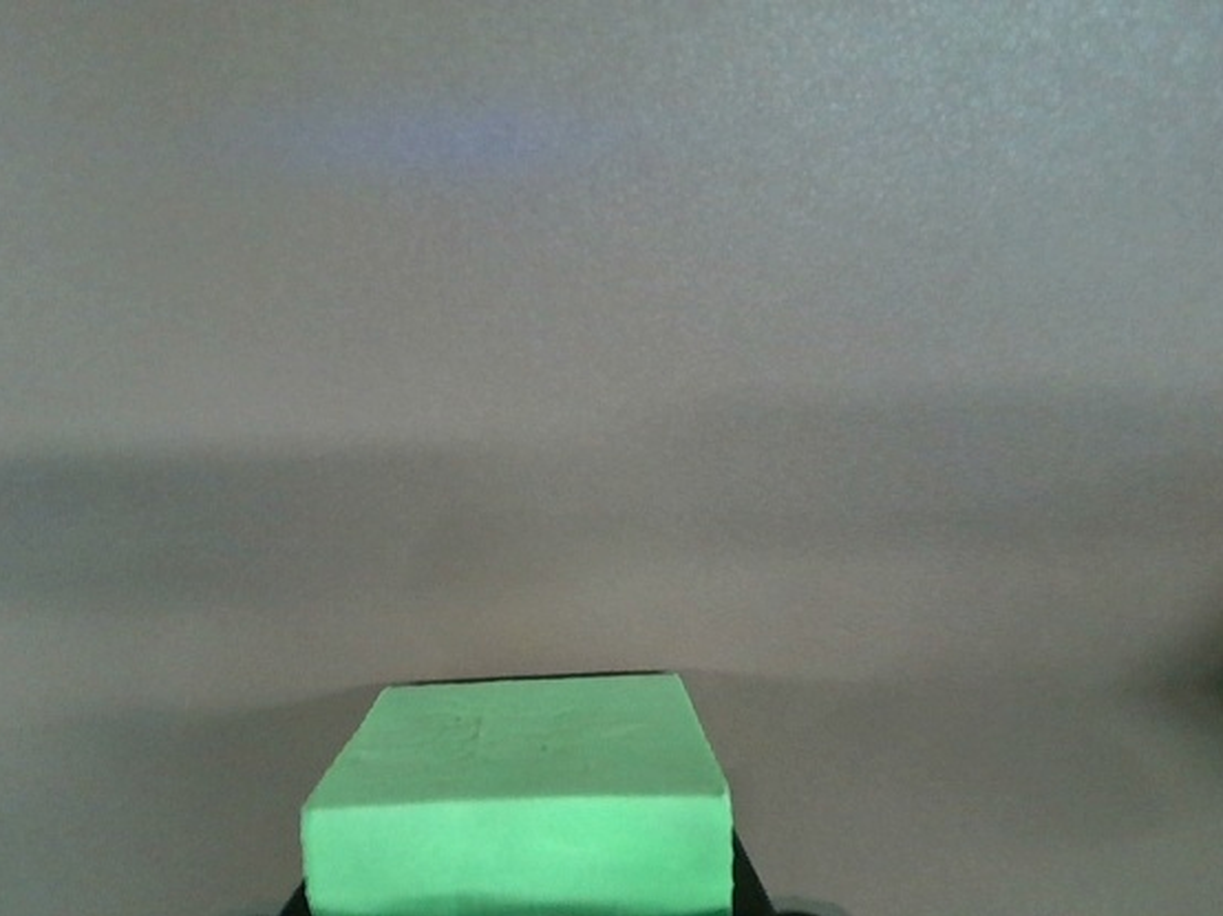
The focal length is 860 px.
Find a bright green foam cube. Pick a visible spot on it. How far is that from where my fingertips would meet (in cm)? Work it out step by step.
Where the fingertips would meet: at (540, 844), depth ~ 16.4 cm
Bright green foam cube: at (519, 839), depth ~ 11.2 cm
Ahead = object depth - fingertip depth = 11.2 - 16.4 = -5.2 cm
Right of the fingertips ~ 0.1 cm
Down from the fingertips ~ -1.9 cm
Total distance = sqrt(ahead**2 + right**2 + down**2) = sqrt((-5.2)**2 + 0.1**2 + (-1.9)**2) = 5.5 cm
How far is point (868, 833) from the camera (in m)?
0.189
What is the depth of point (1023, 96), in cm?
14.8
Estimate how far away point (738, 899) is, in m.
0.123
